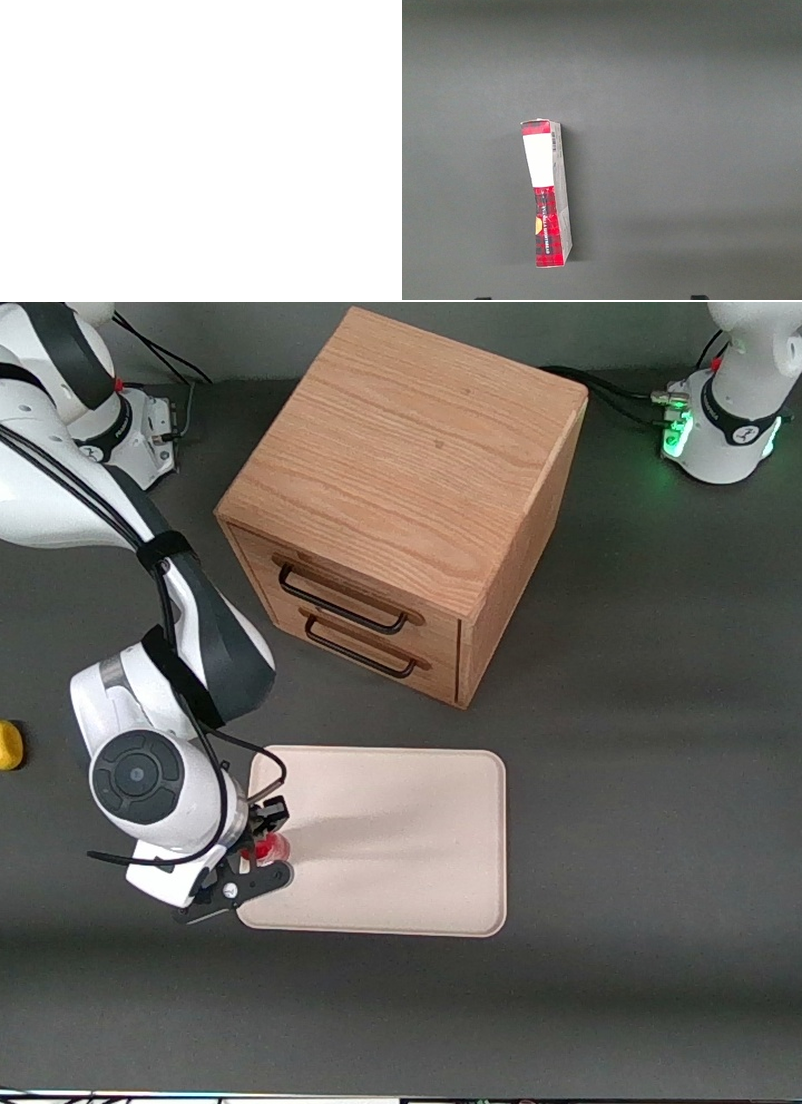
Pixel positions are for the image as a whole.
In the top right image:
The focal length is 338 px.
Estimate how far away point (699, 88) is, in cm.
51.4
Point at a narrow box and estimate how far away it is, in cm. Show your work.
Pixel: (547, 192)
Endpoints: (539, 119), (556, 266)
Size in the image = √((556 − 539)² + (266 − 119)²) = 148 px
Physical size ≈ 20.7 cm
Depth = focal length × physical size ÷ size in the image = 338 × 20.7 ÷ 148 = 47.3 cm
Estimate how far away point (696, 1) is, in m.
0.49
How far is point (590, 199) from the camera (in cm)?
54.6
